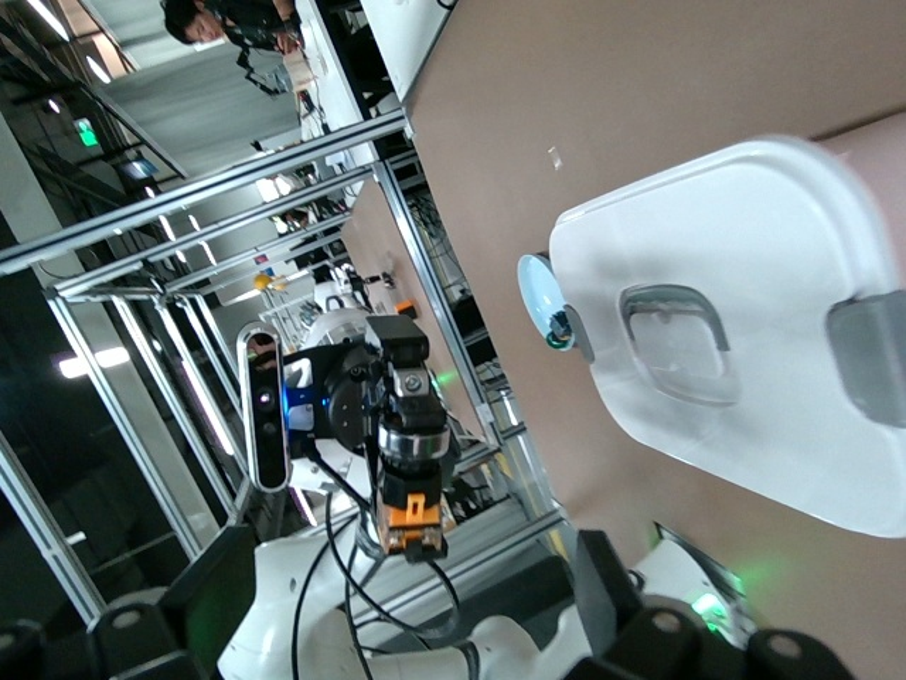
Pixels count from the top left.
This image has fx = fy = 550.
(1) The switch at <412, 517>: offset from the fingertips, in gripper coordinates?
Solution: 12 mm to the left / 51 mm down / 129 mm forward
